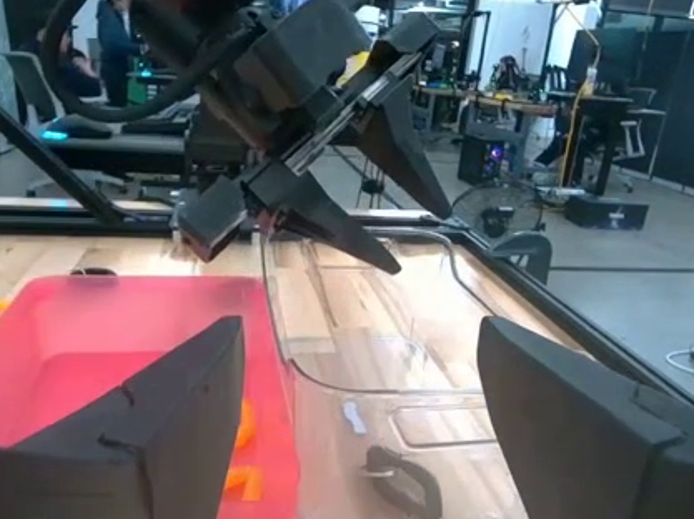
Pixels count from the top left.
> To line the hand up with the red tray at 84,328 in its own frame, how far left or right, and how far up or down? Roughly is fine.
Left by 20 centimetres, then down by 16 centimetres
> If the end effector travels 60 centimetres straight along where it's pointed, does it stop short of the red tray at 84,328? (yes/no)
No
